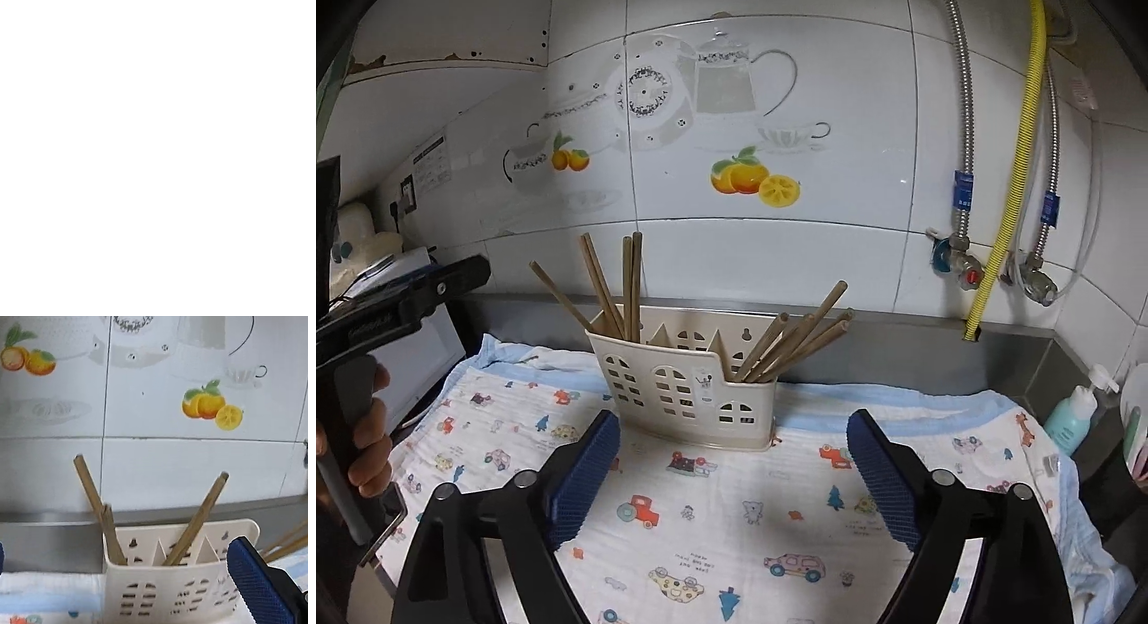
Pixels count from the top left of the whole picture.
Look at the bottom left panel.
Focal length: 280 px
How far is the point at column 187, row 576 from where the picture was taken? A rough figure will do. -> around 28 centimetres
How far is the point at column 5, row 612 from where the picture was taken? A rough figure will do. -> around 31 centimetres
How far is the point at column 88, row 359 from where the picture was taken? A rough figure will do. -> around 30 centimetres
How far is the point at column 157, row 536 from where the picture was taken? A rough figure will do. -> around 33 centimetres
